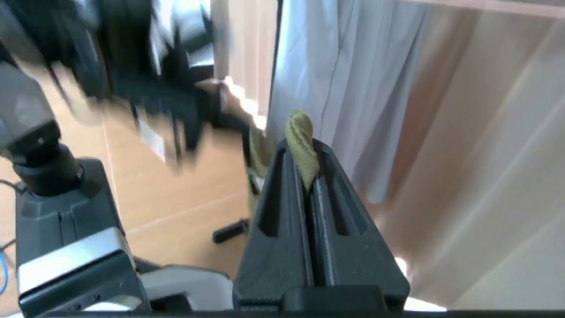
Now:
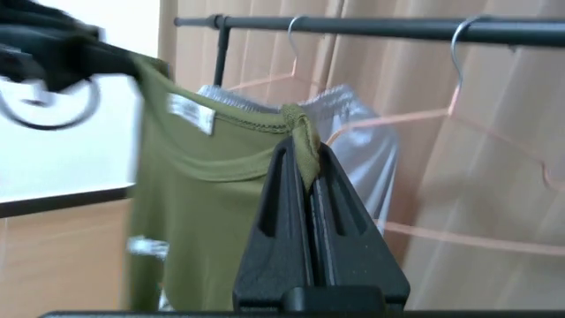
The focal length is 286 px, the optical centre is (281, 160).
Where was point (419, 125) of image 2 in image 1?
out of view
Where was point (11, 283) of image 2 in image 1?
[120, 145]
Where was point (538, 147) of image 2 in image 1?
out of view
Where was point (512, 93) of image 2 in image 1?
out of view
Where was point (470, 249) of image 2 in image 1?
out of view
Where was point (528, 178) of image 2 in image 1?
out of view
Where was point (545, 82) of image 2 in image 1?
out of view
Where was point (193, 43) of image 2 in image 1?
out of view
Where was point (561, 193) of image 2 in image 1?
out of view
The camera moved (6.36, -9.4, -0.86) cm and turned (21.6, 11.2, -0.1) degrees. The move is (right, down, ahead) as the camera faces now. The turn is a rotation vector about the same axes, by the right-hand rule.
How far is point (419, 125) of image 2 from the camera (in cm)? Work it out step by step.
Same point in image 1: out of view, so can't triangulate
Depth: about 47.4 cm
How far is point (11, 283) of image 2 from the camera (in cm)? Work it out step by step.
Same point in image 1: (120, 145)
Lens distortion: too large to triangulate
Depth: about 109.0 cm
